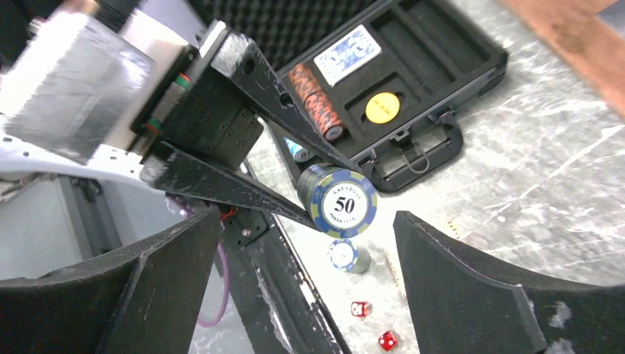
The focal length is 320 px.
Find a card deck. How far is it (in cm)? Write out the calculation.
Location: (346, 44)
Edges: (322, 73), (372, 37)
Apparent size = √((372 - 322)² + (73 - 37)²) = 62 px
Physical size ≈ 9.3 cm
Distance from the camera = focal length · physical size / apparent size = 320 · 9.3 / 62 = 48.0 cm
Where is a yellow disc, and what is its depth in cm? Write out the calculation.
Location: (382, 108)
Edges: (365, 108), (399, 108)
Apparent size = 399 - 365 = 34 px
Physical size ≈ 4.9 cm
Distance from the camera = focal length · physical size / apparent size = 320 · 4.9 / 34 = 46.1 cm
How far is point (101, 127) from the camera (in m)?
0.102
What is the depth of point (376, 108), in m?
0.466
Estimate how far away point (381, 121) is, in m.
0.457
